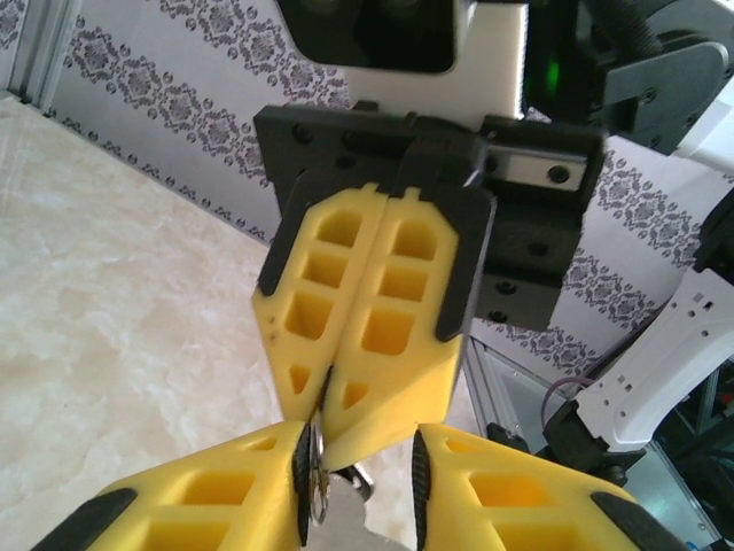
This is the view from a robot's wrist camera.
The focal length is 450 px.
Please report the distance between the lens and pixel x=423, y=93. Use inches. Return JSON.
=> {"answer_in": 5.2}
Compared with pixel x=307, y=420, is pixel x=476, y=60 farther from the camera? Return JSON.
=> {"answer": true}
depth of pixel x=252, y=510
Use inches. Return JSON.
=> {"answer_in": 2.4}
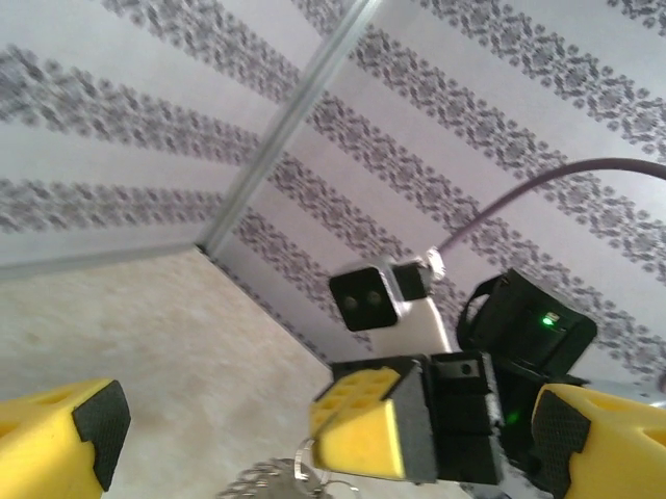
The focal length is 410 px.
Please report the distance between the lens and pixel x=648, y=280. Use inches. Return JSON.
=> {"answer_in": 24.6}
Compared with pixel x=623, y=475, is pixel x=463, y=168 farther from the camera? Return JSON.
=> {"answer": true}
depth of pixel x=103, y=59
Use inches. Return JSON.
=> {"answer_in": 16.3}
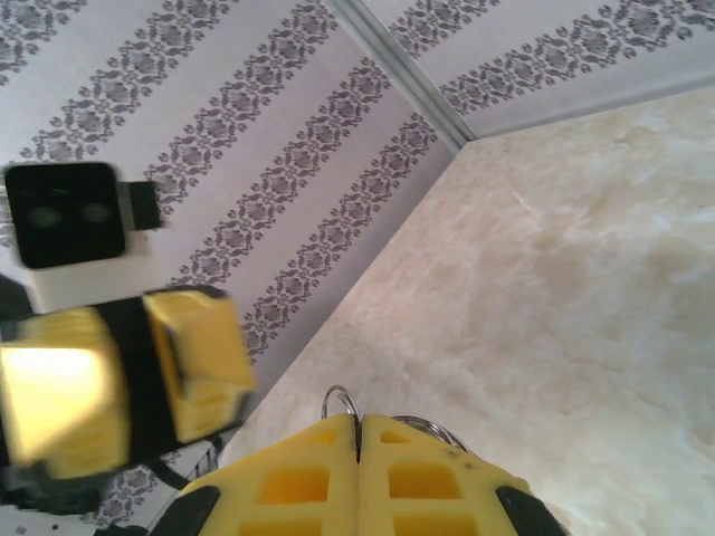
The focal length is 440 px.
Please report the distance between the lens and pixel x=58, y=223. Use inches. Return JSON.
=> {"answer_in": 6.9}
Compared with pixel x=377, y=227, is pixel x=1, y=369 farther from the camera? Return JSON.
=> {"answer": false}
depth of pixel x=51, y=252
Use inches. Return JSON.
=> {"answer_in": 6.9}
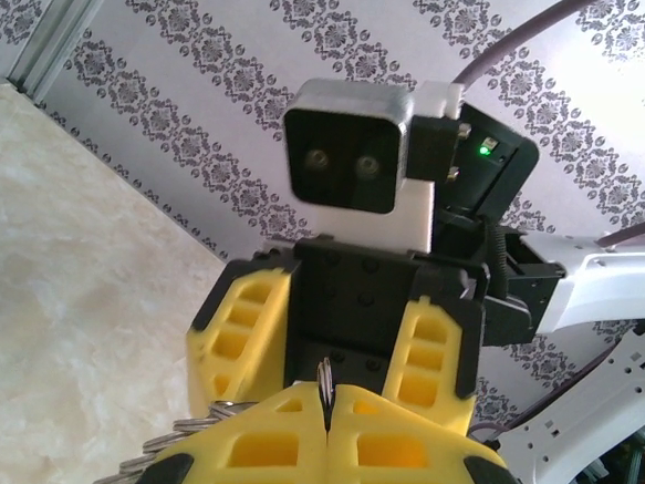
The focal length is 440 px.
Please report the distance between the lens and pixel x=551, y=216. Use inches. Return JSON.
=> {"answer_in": 27.2}
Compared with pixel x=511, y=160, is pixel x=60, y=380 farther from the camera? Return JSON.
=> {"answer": true}
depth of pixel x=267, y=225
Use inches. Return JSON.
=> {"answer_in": 28.3}
